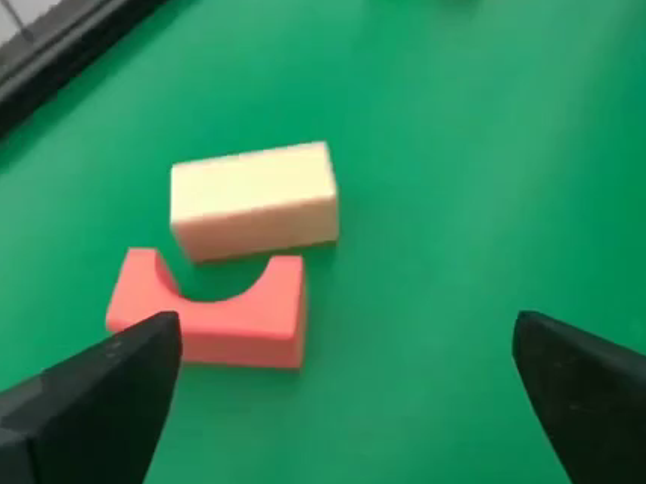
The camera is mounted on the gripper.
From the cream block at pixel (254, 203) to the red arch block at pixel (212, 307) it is 0.036 m.
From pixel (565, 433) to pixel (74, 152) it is 0.227 m.
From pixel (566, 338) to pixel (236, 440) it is 0.103 m.
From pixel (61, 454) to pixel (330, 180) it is 0.118 m.
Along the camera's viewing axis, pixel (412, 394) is 0.156 m out.
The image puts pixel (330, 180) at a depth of 0.162 m.
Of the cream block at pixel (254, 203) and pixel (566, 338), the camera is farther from the cream block at pixel (254, 203).
